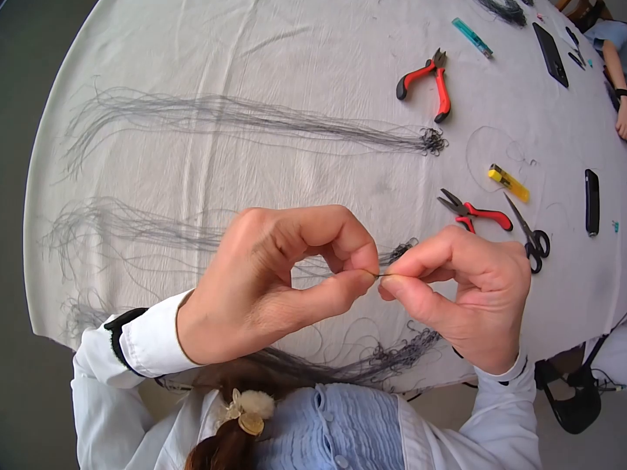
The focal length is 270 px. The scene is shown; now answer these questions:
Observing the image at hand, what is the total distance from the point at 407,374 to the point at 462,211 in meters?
0.21

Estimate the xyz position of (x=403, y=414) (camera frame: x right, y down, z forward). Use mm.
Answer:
(83, 173, 205)

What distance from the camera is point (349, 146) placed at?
0.880 ft

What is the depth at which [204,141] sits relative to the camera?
0.25 metres

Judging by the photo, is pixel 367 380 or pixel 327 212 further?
pixel 367 380

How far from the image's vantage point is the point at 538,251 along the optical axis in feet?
0.98

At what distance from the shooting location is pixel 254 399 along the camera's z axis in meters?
0.18

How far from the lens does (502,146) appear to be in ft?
0.96

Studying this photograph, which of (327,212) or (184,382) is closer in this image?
(327,212)

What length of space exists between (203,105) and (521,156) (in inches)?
16.81

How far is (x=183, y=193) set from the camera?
25.1 cm

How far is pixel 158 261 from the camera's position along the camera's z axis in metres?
0.25

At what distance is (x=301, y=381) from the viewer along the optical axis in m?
0.26

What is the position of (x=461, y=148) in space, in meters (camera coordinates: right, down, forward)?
(0.181, -0.110, 0.283)

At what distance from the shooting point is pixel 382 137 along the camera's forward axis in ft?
0.89

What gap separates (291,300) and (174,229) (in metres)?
0.19

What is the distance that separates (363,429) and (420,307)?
131 millimetres

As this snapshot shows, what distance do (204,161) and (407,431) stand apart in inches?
12.60

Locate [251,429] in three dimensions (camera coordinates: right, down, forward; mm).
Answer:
(-48, 140, 153)

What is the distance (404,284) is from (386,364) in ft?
0.64
